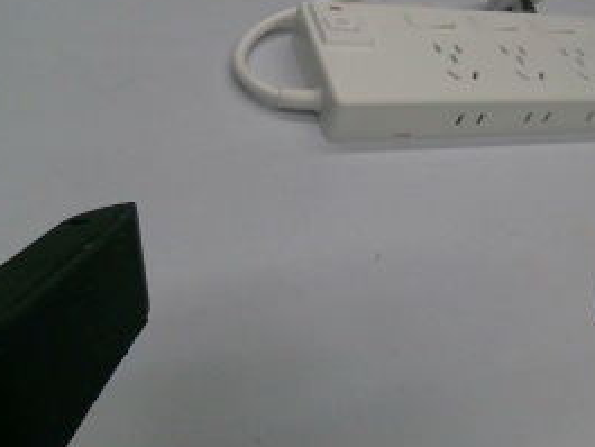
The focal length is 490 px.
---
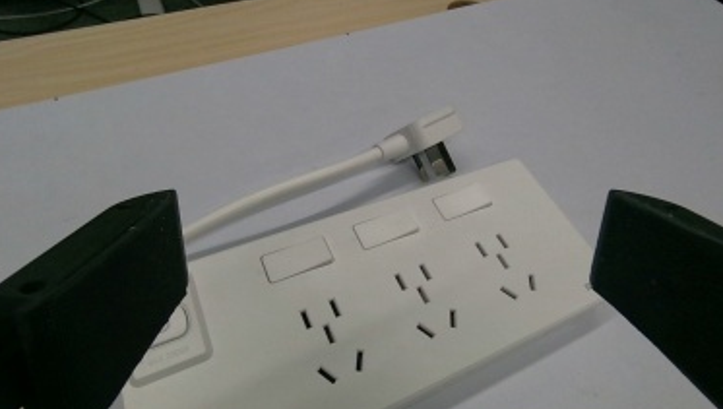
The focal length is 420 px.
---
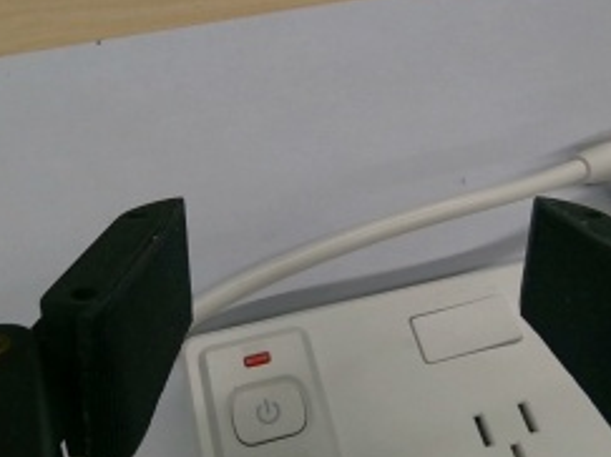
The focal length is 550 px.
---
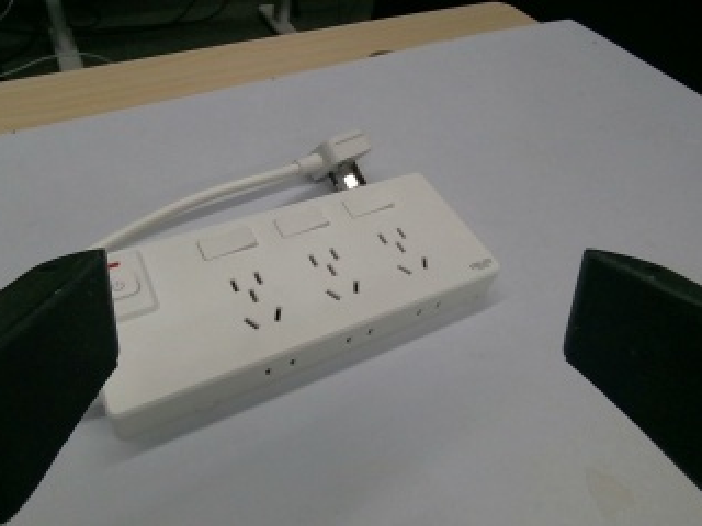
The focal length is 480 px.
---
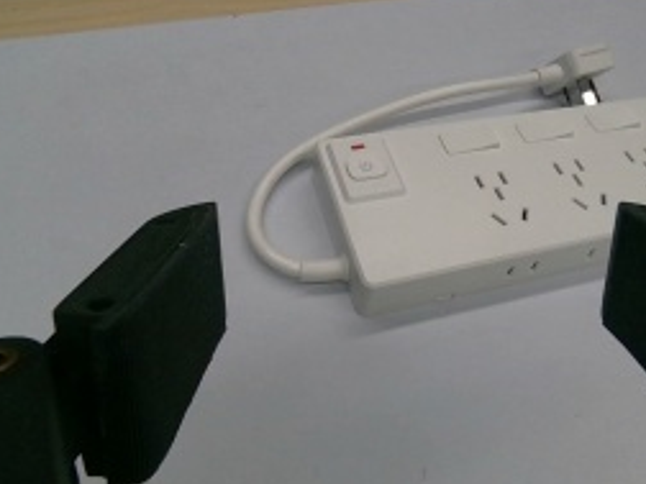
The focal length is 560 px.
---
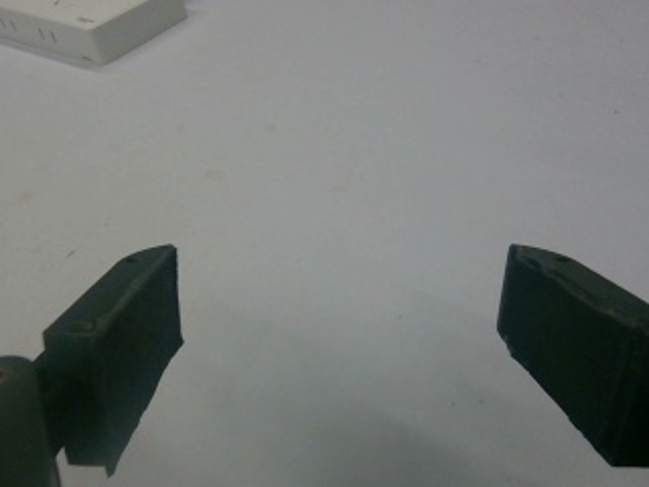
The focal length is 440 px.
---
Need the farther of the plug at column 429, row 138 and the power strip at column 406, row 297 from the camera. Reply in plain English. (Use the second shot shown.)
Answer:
That's the plug.
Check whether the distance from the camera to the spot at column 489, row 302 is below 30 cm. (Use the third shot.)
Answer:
yes
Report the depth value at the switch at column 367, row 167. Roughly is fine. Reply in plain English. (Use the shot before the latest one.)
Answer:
Roughly 26 cm from the viewpoint.
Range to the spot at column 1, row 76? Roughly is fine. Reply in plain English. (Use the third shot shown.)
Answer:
The spot at column 1, row 76 sits about 23 cm away.
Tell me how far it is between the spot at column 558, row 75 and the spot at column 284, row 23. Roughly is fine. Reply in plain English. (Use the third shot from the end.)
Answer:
My estimate is 163 cm.
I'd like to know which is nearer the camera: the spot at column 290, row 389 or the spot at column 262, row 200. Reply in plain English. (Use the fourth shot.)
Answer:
The spot at column 290, row 389 is nearer.
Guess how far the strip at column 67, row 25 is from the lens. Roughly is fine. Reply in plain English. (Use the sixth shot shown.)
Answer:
Maybe 28 cm.
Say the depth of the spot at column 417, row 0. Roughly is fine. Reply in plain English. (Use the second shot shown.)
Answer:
The depth is 40 cm.
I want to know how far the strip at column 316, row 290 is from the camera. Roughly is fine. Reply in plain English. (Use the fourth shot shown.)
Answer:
Maybe 24 cm.
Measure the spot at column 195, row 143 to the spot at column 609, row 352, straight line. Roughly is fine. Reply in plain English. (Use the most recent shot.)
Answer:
About 21 cm, straight-line.
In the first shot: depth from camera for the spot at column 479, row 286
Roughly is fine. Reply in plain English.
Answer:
20 cm from the camera.
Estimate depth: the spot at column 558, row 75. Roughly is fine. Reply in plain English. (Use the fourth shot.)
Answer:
The spot at column 558, row 75 sits about 48 cm away.
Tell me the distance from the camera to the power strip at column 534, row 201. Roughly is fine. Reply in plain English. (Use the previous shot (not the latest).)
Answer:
Roughly 25 cm.
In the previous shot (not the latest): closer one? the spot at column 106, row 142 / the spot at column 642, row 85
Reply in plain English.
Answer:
It looks like the spot at column 106, row 142 is nearer.
